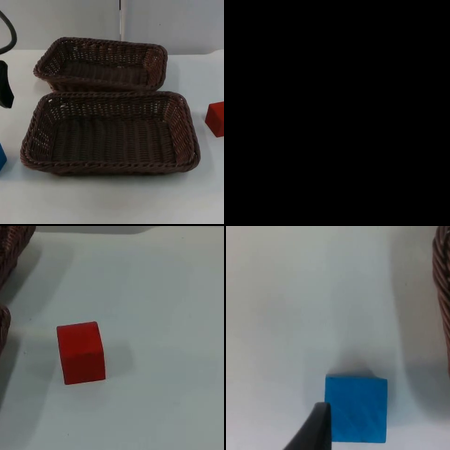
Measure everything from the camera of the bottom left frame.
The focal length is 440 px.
Measured across, the red cube located at (x=81, y=352) comes to 4.7 cm.
The real-world length of the red cube located at (x=81, y=352) comes to approximately 6.7 cm.
The z-distance from the camera to the red cube located at (x=81, y=352) is 47.7 cm.
